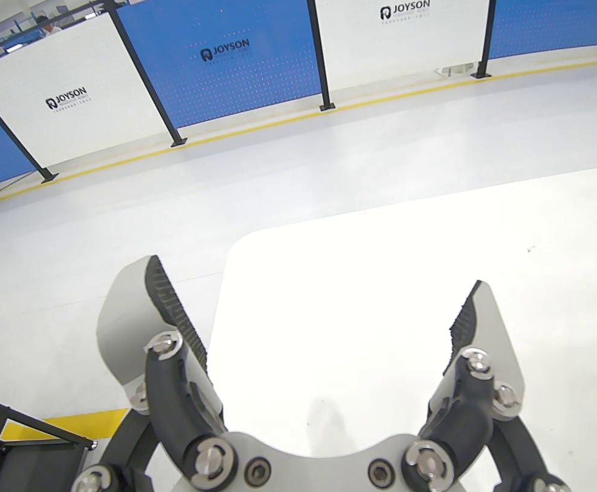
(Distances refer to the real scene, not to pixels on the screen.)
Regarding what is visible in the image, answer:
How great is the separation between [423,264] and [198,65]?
8.188ft

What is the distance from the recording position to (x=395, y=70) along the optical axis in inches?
98.88

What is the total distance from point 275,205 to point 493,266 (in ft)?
4.788

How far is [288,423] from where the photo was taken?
0.800 ft

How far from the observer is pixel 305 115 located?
2618 millimetres

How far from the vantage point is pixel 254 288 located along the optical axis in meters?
0.371

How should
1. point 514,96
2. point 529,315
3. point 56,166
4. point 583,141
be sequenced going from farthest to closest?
point 56,166 > point 514,96 > point 583,141 > point 529,315

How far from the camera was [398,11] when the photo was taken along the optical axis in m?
2.231

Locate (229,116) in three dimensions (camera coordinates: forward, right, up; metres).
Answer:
(2.527, -0.569, 1.079)

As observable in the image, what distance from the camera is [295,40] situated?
2.227 m

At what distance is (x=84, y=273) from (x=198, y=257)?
0.654m

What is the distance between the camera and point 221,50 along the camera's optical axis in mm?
2203

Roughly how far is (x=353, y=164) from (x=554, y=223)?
163.8 cm

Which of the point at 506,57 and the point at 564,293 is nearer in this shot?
the point at 564,293

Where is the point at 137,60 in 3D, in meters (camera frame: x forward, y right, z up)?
(2.167, -1.145, 1.317)

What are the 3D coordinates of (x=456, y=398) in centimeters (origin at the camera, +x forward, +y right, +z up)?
(7.0, 4.1, -4.0)

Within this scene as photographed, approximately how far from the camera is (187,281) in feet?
4.542

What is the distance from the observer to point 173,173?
7.321 feet

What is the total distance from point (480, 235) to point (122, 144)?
2.843 meters

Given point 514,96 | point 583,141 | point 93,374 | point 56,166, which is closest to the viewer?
point 93,374

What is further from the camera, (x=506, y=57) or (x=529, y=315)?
(x=506, y=57)

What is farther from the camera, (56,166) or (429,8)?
(56,166)

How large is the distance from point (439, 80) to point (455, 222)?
296.0cm
